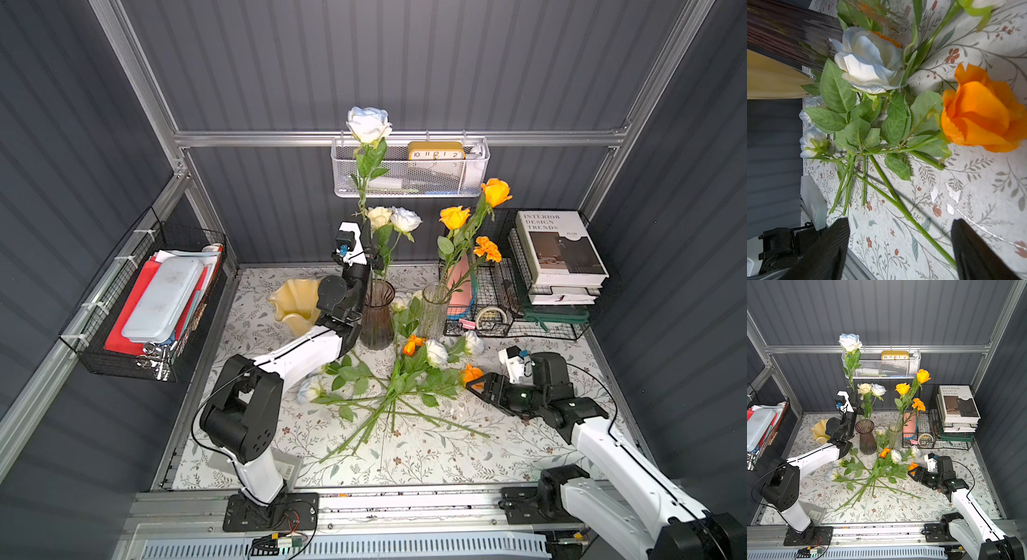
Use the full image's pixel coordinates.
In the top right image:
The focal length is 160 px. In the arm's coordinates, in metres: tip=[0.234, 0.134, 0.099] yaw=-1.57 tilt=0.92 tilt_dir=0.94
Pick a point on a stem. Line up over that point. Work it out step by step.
Stem: pixel (917, 225)
Going straight down, the gripper lands at: (969, 193)
Error right in the image ≈ -0.064 m
Error up in the image ≈ -0.051 m
Image right, in the arm's axes = (cos(yaw), sin(yaw)) = (cos(-1.57), sin(-1.57)) = (0.001, -1.000)
Image up, in the arm's axes = (-sin(yaw), cos(yaw)) = (1.000, 0.001)
Move = error right × image right + error up × image up = -0.064 × (0.001, -1.000) + (-0.051) × (1.000, 0.001) = (-0.051, 0.064) m
New position = tip + move = (0.234, 0.134) + (-0.051, 0.064) = (0.183, 0.198) m
Distance to move = √((-0.051)² + 0.064²) = 0.082 m
Lined up already (within 0.02 m)? 0.082 ≥ 0.02, so no
